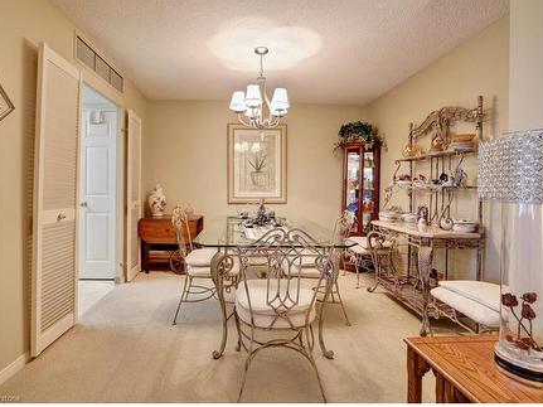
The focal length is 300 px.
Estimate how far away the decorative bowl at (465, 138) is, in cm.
257.4
